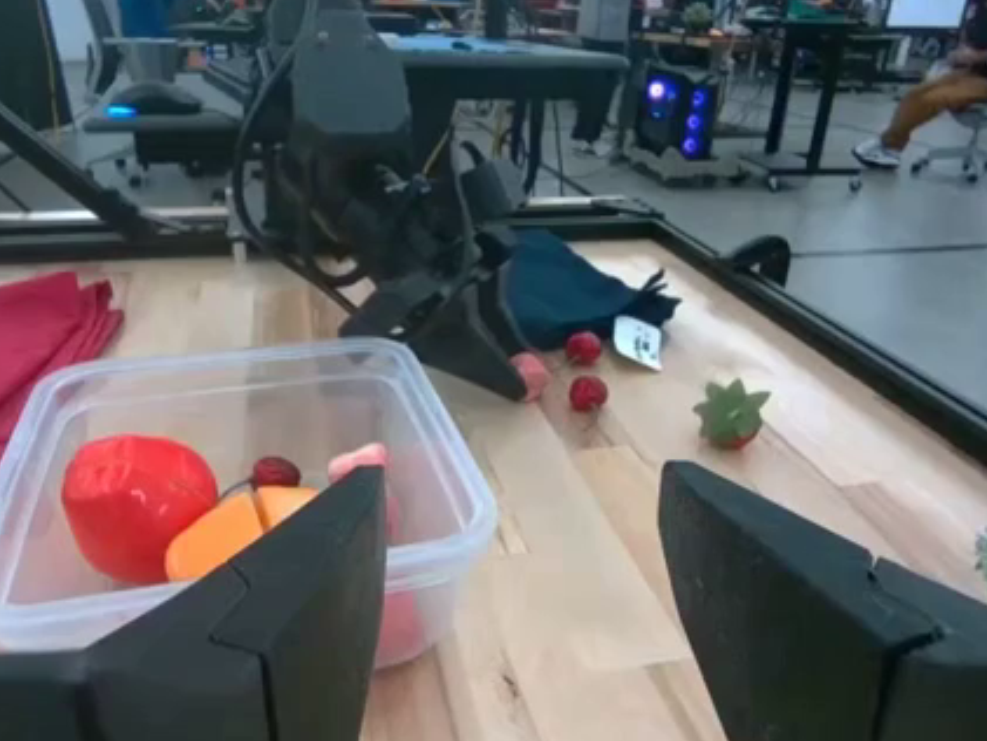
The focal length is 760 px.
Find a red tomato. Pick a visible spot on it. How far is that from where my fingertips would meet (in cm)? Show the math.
Where the fingertips would meet: at (527, 489), depth ≈ 10.9 cm
Red tomato: at (139, 481), depth ≈ 29.6 cm
Forward = object depth - fingertip depth = 29.6 - 10.9 = 18.7 cm
Right of the fingertips ≈ -13.3 cm
Down from the fingertips ≈ 2.9 cm
Straight-line distance = √(forward² + right² + down²) = √(18.7² + (-13.3)² + 2.9²) = 23.1 cm
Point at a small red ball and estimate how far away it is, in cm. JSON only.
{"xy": [587, 390], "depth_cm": 46.2}
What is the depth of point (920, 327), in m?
2.661
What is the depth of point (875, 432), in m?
0.453
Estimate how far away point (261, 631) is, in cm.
6.0
